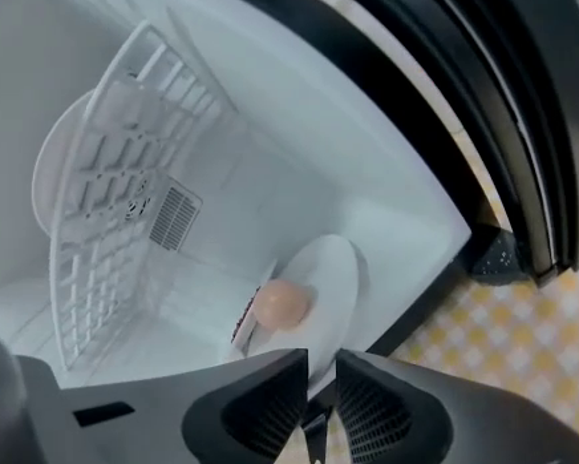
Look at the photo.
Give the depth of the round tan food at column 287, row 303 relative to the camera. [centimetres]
14.7 centimetres
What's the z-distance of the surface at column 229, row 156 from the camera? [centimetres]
25.0 centimetres
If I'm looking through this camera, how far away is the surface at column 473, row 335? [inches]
3.5 inches
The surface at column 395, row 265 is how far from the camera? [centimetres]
12.4 centimetres
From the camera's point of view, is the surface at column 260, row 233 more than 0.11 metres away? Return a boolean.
true
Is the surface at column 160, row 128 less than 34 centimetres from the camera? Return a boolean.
true
